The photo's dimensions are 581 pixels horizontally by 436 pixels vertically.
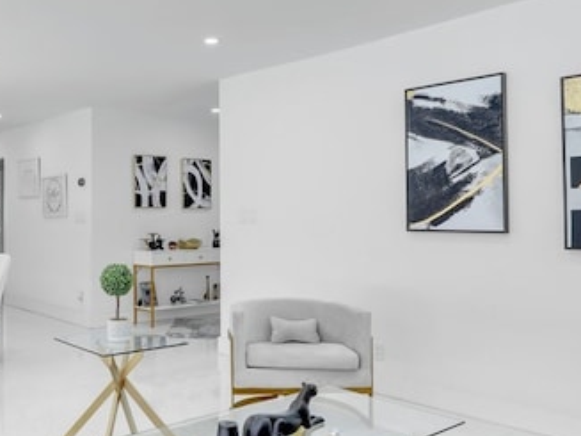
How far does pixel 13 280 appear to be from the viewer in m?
8.88

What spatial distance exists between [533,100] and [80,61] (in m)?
3.45

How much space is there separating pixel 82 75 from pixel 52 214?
290cm

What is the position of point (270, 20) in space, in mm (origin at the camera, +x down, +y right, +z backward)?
(-1307, -137, -4199)

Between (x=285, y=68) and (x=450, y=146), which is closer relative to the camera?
(x=450, y=146)

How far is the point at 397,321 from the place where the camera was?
4.62 m

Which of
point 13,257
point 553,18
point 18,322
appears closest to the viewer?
point 553,18

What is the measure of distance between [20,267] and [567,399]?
7252 mm

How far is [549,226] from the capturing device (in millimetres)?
3919

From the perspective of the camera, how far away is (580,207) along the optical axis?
3762mm

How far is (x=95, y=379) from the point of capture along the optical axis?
16.1 feet

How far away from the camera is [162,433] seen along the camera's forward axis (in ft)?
8.18

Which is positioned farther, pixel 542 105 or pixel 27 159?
pixel 27 159

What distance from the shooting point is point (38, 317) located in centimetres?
797

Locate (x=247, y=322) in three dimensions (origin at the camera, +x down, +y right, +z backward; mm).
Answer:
(675, -284, -4121)

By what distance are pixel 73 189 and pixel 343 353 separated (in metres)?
4.84

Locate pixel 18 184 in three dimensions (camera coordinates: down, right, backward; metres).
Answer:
(-0.48, -3.88, -8.74)

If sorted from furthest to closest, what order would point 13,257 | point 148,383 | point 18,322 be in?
point 13,257, point 18,322, point 148,383

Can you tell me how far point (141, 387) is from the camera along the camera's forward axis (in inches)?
186

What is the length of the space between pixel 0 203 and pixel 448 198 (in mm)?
7636

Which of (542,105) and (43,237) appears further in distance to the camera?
(43,237)

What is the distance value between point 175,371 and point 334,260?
163 centimetres

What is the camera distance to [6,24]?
4.06m
